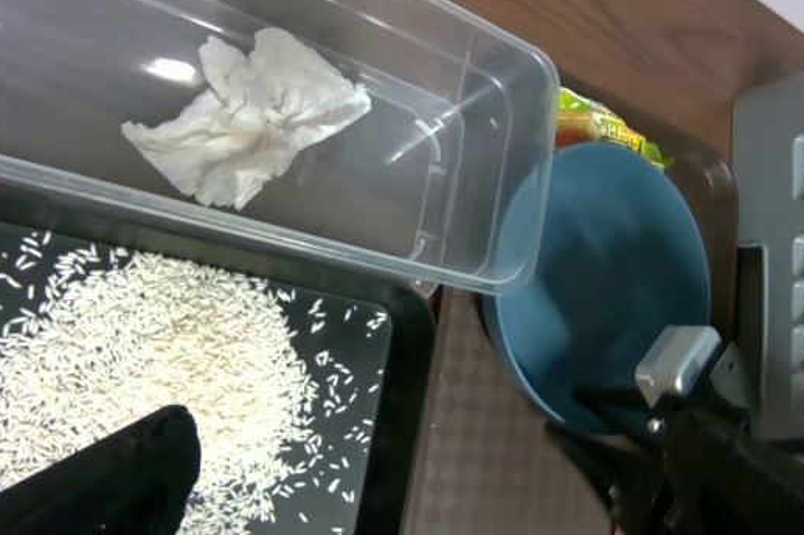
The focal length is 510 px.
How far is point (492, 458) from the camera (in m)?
0.35
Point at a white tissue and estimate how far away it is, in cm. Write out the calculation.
Pixel: (278, 101)
Edge pixels: (176, 186), (312, 50)
Span in the image = √((312 - 176)² + (186 - 50)²) = 192 px
Physical span ≈ 10.2 cm
Distance = focal length × physical span / span in the image = 510 × 10.2 / 192 = 27.1 cm
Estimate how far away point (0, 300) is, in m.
0.23
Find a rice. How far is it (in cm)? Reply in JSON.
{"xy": [154, 334], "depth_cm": 25.9}
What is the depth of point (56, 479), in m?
0.07
